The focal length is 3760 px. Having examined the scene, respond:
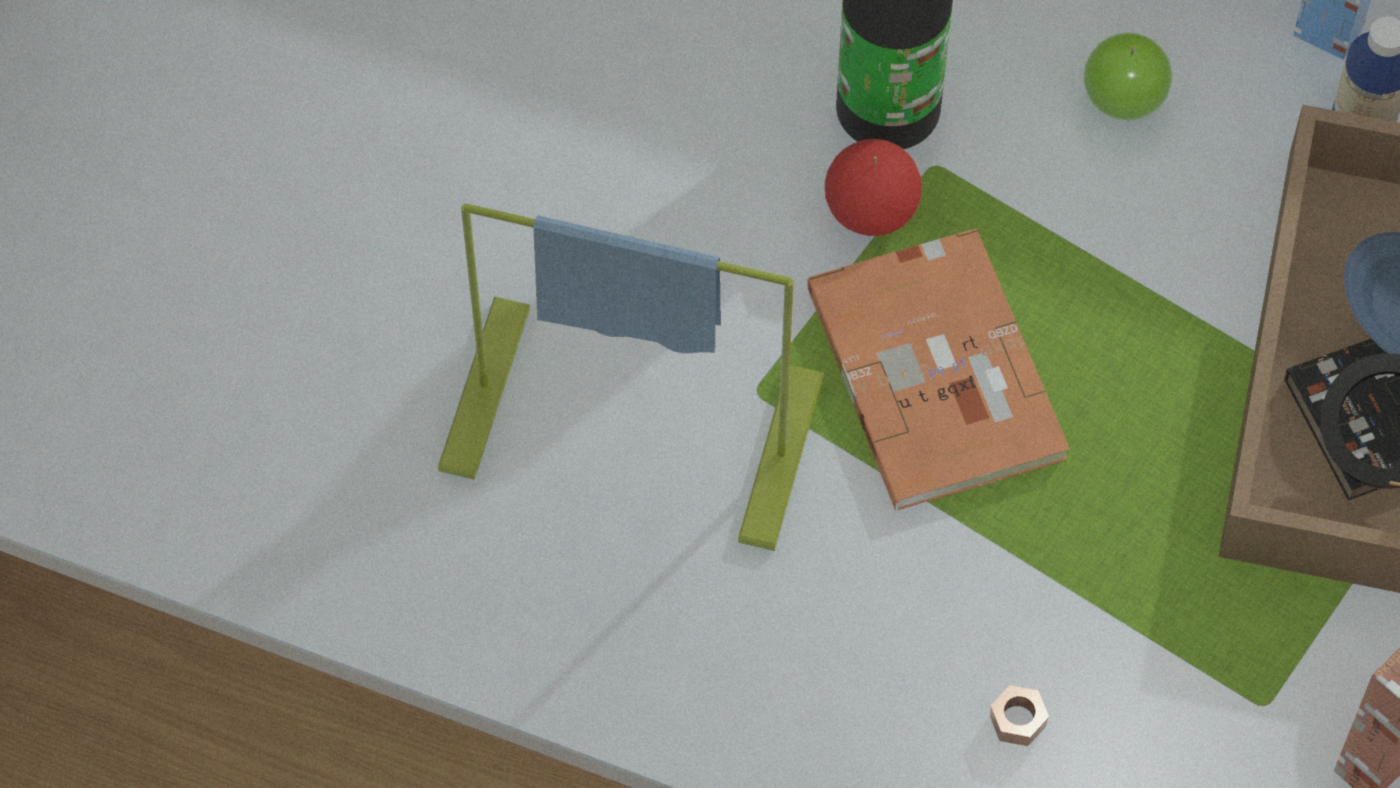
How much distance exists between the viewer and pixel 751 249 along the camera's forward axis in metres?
3.078

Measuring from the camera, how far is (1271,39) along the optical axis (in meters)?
3.174

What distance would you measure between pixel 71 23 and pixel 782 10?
60.2 centimetres

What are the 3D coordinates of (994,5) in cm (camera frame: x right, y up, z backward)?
(25.0, 33.0, -318.9)

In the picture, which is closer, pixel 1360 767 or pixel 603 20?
pixel 1360 767

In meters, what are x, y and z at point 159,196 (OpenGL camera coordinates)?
(-0.446, 0.163, -3.101)

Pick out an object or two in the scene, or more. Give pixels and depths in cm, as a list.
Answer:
- book (937, 369): 300.5 cm
- nut (1024, 701): 288.0 cm

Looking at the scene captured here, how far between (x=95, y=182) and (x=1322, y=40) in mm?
1032

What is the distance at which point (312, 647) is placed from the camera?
2.913 m

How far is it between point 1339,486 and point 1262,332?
138mm

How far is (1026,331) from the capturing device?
3.043 m

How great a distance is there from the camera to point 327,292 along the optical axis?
10.036 ft

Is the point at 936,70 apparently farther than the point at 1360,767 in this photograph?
Yes

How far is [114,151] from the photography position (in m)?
3.121

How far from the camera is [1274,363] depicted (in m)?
3.026

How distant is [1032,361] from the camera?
9.871ft

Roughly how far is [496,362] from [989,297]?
1.317 ft
